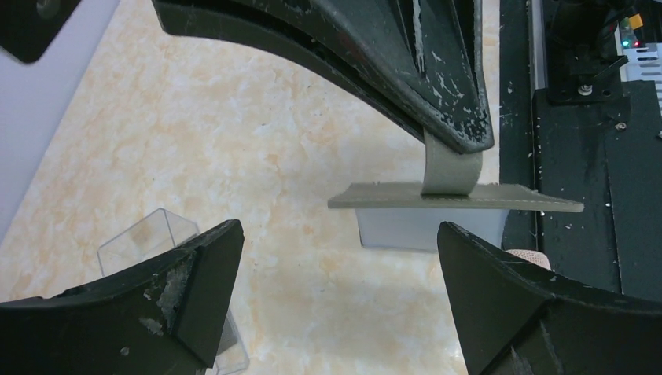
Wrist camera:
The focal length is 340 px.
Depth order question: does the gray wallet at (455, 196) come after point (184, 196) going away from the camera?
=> Nope.
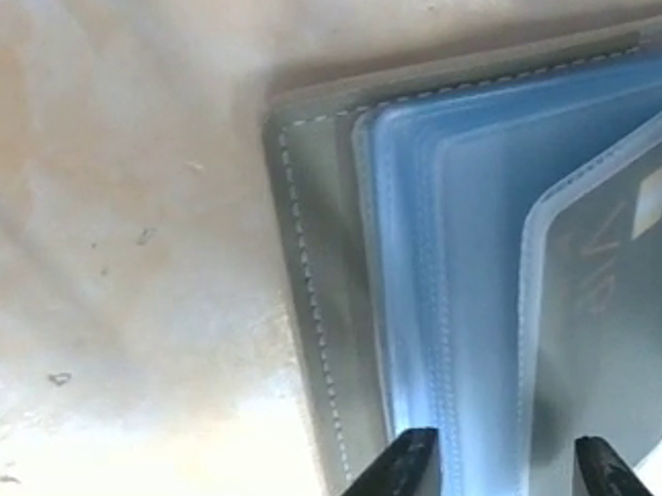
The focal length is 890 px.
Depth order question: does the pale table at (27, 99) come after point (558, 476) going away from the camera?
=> Nope.
